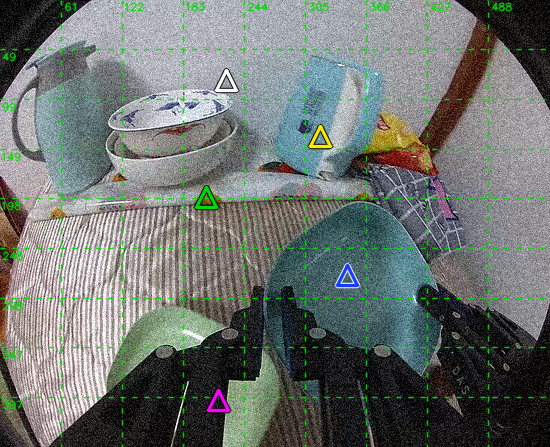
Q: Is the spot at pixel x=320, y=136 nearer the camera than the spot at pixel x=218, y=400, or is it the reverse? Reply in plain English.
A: Looking at the spot at pixel x=320, y=136 and the spot at pixel x=218, y=400, the camera sits closer to the spot at pixel x=218, y=400.
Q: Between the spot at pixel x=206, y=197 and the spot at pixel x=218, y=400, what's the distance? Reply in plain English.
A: Measured point to point, the spot at pixel x=206, y=197 and the spot at pixel x=218, y=400 are 244 mm apart.
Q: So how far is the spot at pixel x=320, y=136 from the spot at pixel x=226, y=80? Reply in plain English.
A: Going straight from the spot at pixel x=320, y=136 to the spot at pixel x=226, y=80 covers 204 mm.
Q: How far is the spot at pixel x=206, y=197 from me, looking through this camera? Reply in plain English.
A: The spot at pixel x=206, y=197 lies at roughly 259 mm from the camera.
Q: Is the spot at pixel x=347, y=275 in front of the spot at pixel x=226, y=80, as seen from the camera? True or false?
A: True
